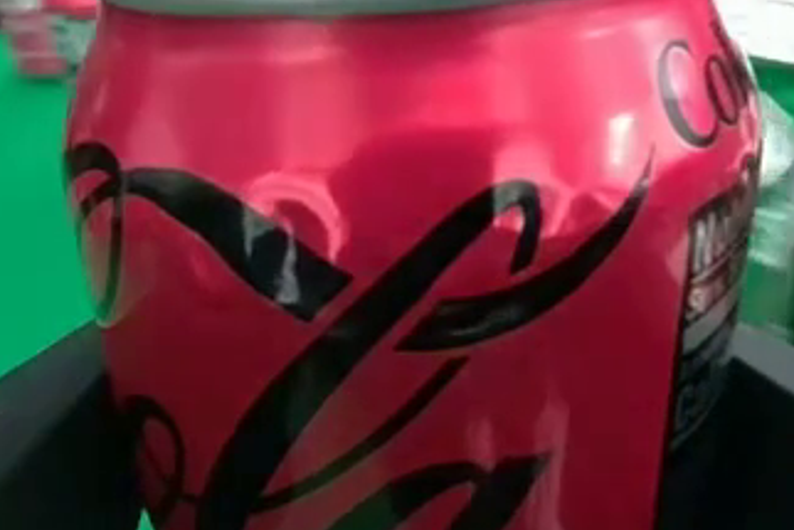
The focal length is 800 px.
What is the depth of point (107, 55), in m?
0.067
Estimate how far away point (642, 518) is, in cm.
7.3
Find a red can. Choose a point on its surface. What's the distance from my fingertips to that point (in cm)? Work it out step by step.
Where the fingertips would meet: pixel (425, 342), depth ≈ 10.9 cm
Red can: pixel (403, 257), depth ≈ 5.9 cm
Ahead = object depth - fingertip depth = 5.9 - 10.9 = -5.0 cm
Right of the fingertips ≈ -0.7 cm
Down from the fingertips ≈ -1.5 cm
Distance = √(ahead² + right² + down²) = √((-5.0)² + (-0.7)² + (-1.5)²) = 5.3 cm
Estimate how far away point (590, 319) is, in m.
0.062
